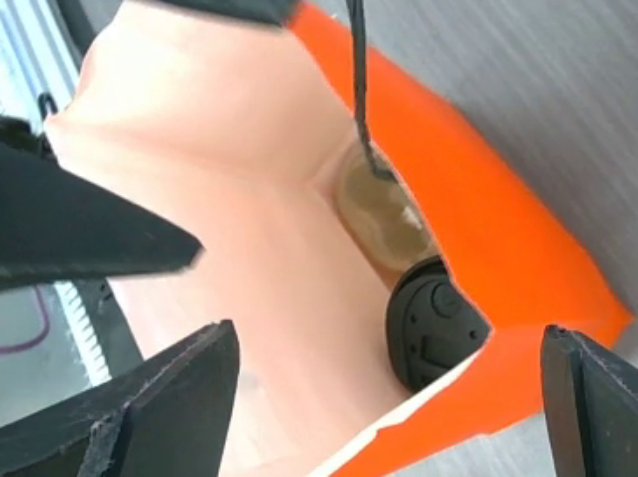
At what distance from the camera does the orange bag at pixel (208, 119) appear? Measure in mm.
367
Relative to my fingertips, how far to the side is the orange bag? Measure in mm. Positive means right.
-103
